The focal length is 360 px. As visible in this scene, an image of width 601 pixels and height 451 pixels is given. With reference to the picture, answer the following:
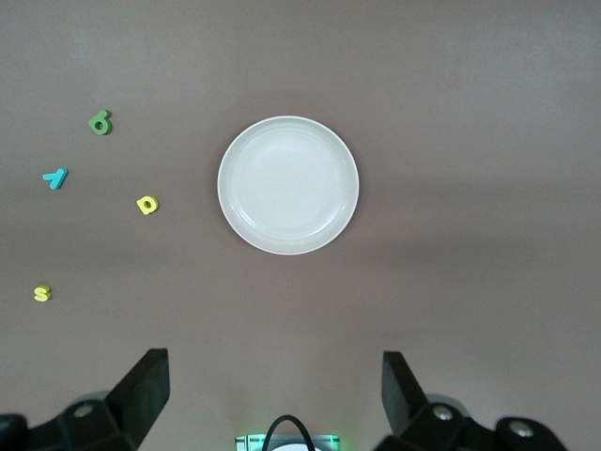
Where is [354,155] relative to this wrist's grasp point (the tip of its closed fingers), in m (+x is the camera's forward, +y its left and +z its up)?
(0.357, -0.085, 0.162)

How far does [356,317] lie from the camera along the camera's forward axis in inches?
23.63

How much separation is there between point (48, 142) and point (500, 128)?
0.643 meters

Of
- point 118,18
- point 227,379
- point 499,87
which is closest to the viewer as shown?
point 118,18

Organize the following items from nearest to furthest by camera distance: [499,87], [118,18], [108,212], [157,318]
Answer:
[118,18], [499,87], [108,212], [157,318]

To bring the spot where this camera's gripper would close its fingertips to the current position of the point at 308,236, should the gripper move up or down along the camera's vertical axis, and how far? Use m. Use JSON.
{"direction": "up", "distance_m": 0.046}

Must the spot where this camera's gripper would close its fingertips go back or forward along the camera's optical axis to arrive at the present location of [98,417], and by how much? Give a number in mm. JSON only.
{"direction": "back", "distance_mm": 60}

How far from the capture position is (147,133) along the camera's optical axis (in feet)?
1.671

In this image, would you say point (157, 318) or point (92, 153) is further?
point (157, 318)

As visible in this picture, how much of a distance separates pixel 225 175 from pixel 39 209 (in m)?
0.292

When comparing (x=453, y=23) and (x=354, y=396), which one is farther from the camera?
(x=354, y=396)

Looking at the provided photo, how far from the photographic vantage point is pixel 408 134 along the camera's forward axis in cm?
51.3

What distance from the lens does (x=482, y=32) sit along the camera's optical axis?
0.474m

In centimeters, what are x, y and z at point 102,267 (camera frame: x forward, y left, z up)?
(57.0, 31.6, -6.4)

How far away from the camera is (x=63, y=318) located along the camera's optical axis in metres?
0.597

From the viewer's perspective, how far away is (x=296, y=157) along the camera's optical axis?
51.7 centimetres

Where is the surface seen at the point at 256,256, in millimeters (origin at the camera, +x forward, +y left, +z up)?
(567, 72, -47)

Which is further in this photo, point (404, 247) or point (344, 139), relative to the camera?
point (404, 247)

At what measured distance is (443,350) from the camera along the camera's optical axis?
622mm

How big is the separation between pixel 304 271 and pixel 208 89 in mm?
300

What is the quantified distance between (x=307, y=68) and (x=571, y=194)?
433mm

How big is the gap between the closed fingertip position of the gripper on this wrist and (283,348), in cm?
47.8

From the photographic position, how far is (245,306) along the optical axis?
1.947 feet

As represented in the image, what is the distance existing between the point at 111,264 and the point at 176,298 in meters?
0.113

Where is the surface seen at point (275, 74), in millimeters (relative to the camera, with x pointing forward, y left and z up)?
(487, 37, 205)

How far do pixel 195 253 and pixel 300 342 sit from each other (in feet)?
0.752

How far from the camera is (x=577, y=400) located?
65.5 cm
